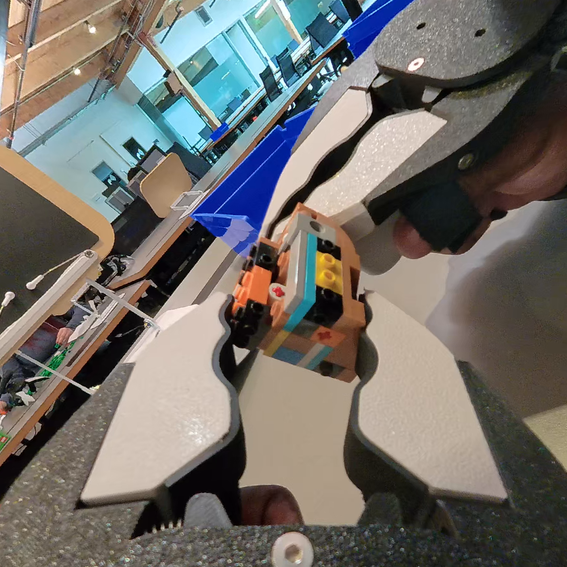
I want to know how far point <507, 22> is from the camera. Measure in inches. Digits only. 5.0
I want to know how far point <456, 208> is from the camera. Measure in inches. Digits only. 5.6
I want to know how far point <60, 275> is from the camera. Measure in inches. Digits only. 20.8
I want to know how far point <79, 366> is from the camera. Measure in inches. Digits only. 60.2
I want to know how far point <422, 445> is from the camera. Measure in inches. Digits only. 2.6
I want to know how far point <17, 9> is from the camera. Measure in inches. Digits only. 183.5
